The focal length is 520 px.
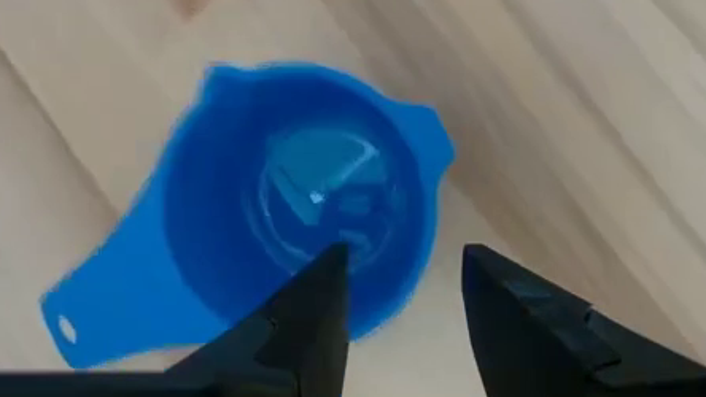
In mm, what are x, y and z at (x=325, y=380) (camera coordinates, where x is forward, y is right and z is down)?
(75, -4, 26)

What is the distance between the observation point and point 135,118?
20.1 cm

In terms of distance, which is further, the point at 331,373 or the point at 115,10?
the point at 115,10

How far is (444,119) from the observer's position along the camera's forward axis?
179 mm

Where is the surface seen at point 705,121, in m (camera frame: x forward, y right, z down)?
(0.164, 0.115, -0.025)

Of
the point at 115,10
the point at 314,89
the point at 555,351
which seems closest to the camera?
the point at 555,351

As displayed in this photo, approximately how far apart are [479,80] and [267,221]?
0.293 feet

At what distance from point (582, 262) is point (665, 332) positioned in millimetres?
35

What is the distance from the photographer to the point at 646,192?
0.555 feet

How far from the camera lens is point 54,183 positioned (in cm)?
21.0

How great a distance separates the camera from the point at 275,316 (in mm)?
72

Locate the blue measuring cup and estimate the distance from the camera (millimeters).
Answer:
(288, 218), 186 millimeters

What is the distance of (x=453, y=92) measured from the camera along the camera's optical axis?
0.178 metres

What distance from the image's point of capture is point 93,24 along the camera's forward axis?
201mm

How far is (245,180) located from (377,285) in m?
0.058

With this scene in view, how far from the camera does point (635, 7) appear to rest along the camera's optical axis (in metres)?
0.164

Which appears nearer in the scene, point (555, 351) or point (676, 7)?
point (555, 351)

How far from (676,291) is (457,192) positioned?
0.080 meters
